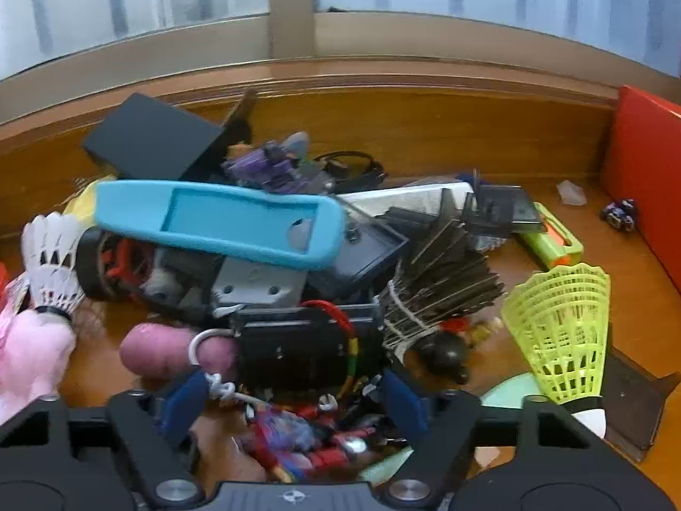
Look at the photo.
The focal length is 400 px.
Quick check: width of the blue silicone case, in meters?
Answer:
0.035
Work out how far the green shuttlecock is from the camera's viewpoint. Measure in meters.
Answer:
0.147
